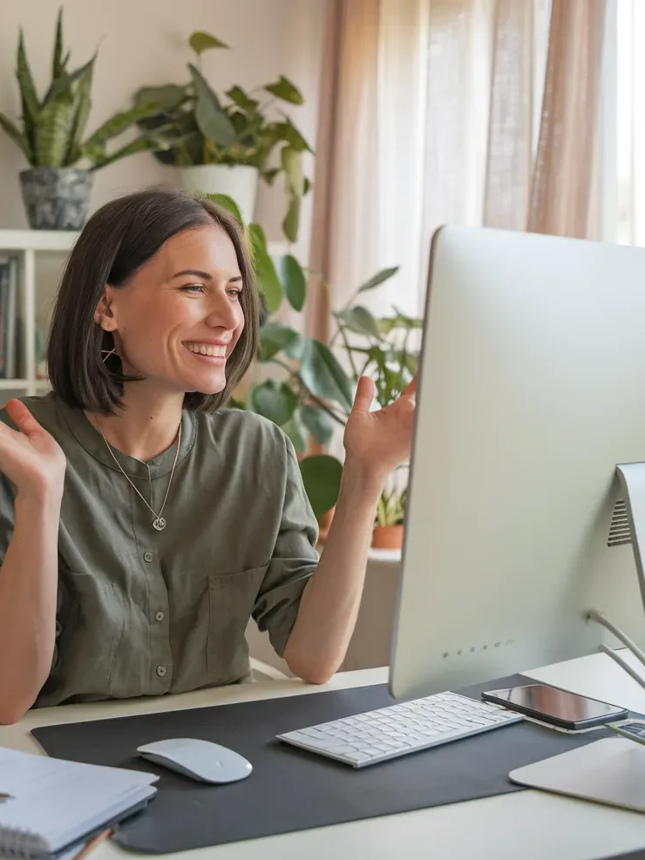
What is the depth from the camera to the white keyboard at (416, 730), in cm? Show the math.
Edge pixels: (276, 738), (524, 716)
Physical size parallel to the image plane ≈ 25.0 cm
Size in the image = √((524 - 276)² + (738 - 716)²) = 249 px
Focal length ≈ 1110 px
Depth = focal length · physical size / size in the image = 1110 · 25.0 / 249 = 111.4 cm
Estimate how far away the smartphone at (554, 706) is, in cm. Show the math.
Edge pixels: (482, 694), (627, 714)
Physical size parallel to the image plane ≈ 15.7 cm
Size in the image = √((627 - 482)² + (714 - 694)²) = 146 px
Depth = focal length · physical size / size in the image = 1110 · 15.7 / 146 = 119.4 cm
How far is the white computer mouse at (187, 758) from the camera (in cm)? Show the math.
Edge pixels: (148, 743), (248, 776)
Physical size parallel to the image plane ≈ 9.5 cm
Size in the image = √((248 - 148)² + (776 - 743)²) = 105 px
Depth = focal length · physical size / size in the image = 1110 · 9.5 / 105 = 100.4 cm
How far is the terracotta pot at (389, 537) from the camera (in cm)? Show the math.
Edge pixels: (372, 537), (402, 537)
Physical size parallel to the image plane ≈ 7.5 cm
Size in the image = 402 - 372 = 30 px
Depth = focal length · physical size / size in the image = 1110 · 7.5 / 30 = 277.5 cm
